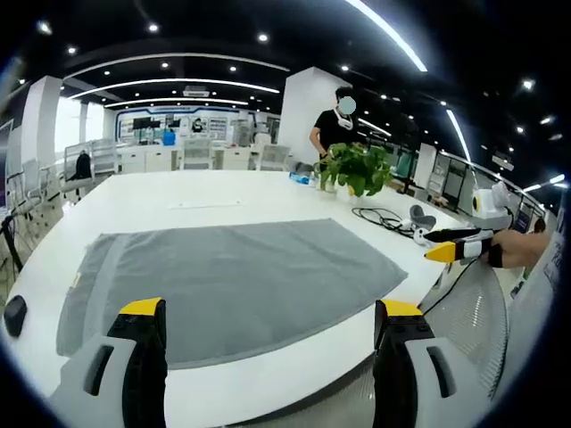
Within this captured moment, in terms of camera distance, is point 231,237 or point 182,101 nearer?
point 231,237

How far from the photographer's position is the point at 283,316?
25.9 centimetres

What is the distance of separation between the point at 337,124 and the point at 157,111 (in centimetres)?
597.1

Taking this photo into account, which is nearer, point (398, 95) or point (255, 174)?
point (255, 174)

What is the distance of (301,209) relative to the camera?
0.697 meters

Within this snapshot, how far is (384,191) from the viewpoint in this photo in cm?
140.8

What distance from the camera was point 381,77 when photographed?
102.29 inches

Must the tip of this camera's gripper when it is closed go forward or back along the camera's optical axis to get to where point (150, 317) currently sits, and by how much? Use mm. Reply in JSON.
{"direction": "back", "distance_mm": 52}

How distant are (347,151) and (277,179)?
0.454 m

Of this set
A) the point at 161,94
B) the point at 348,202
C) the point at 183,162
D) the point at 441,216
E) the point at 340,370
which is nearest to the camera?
the point at 340,370

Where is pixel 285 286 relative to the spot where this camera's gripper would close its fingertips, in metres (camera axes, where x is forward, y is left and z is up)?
(0.195, -0.013, -0.074)

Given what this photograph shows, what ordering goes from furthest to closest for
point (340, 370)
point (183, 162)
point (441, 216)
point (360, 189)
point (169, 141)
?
1. point (169, 141)
2. point (183, 162)
3. point (441, 216)
4. point (360, 189)
5. point (340, 370)

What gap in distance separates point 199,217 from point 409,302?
0.579 m

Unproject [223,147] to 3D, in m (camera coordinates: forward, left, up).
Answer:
(2.750, 0.873, 1.085)

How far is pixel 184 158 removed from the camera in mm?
2447

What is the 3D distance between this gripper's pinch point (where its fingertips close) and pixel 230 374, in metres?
0.148

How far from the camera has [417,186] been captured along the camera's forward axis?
8.948ft

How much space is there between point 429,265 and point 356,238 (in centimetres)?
26.7

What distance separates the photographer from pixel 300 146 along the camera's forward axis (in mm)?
3365

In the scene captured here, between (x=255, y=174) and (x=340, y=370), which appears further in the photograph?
(x=255, y=174)

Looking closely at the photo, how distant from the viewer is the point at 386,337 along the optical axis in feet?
0.218

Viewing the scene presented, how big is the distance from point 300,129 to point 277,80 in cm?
220.3

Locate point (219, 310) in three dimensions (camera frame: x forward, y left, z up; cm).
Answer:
(24.7, 8.8, -14.0)

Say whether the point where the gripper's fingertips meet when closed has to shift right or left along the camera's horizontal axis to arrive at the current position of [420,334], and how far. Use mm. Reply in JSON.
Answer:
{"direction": "right", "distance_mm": 69}

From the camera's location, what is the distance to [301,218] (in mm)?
620

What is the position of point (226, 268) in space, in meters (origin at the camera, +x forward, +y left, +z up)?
(0.339, 0.100, -0.099)

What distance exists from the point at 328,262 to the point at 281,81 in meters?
5.321
